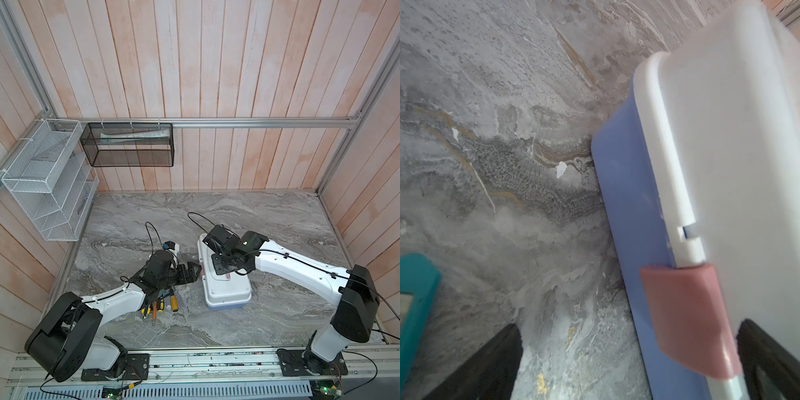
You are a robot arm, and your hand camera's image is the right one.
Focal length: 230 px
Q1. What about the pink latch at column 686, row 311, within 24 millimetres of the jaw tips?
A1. No.

